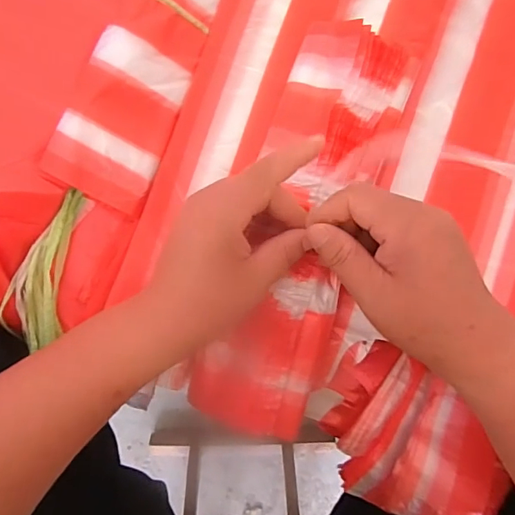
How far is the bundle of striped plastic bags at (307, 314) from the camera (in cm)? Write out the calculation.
Edge pixels: (366, 24), (239, 431)
Real size: about 31.1 cm
Apparent size = sqrt((366 - 239)^2 + (431 - 24)^2) = 426 px
Focal length: about 440 px
Distance from the camera = focal length * real size / apparent size = 440 * 31.1 / 426 = 32.1 cm
